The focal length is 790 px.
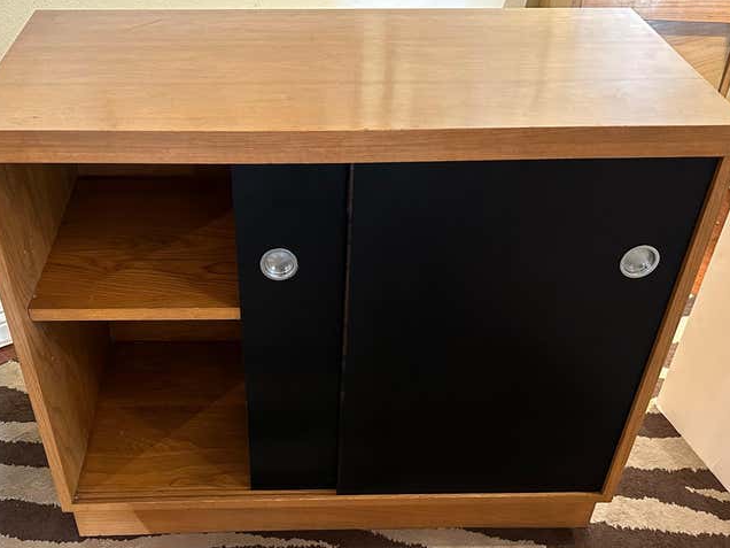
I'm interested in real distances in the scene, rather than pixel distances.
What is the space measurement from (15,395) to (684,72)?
1.18m

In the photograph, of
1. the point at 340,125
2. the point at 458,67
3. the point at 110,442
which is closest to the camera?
the point at 340,125

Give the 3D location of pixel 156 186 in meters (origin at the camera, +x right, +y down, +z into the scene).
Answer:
(-0.30, -0.12, 1.11)

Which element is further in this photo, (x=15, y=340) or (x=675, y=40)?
(x=675, y=40)

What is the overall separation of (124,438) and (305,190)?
0.57 metres

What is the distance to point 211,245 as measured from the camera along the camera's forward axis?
101 cm

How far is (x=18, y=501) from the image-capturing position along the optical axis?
3.99 feet

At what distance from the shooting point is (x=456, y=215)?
2.78ft

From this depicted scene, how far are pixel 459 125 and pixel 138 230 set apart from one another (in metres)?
0.47

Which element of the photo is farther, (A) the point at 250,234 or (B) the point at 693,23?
(B) the point at 693,23

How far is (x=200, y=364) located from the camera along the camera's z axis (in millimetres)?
1307

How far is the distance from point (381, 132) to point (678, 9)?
1.29 metres

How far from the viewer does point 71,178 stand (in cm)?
110

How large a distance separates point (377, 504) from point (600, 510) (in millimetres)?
376

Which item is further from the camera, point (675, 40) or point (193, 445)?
point (675, 40)

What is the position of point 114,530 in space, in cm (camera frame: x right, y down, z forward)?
(-38, 38, 117)

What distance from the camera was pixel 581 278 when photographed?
0.91 metres

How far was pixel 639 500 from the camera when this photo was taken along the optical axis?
1267mm

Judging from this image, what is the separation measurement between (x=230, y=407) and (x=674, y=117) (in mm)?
771

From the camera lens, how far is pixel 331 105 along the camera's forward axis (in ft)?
2.69

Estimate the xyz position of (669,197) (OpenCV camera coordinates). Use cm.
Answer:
(32, -8, 84)

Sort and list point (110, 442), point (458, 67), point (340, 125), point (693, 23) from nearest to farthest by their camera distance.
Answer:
point (340, 125) → point (458, 67) → point (110, 442) → point (693, 23)

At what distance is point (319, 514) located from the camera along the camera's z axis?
1.18 meters
